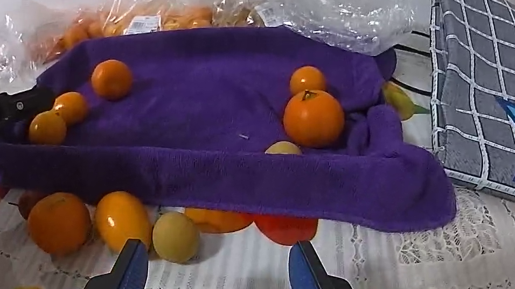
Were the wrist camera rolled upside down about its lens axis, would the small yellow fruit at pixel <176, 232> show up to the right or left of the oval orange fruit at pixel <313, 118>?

right

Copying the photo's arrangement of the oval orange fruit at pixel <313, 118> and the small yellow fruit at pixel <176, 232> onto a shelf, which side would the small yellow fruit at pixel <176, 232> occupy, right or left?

left

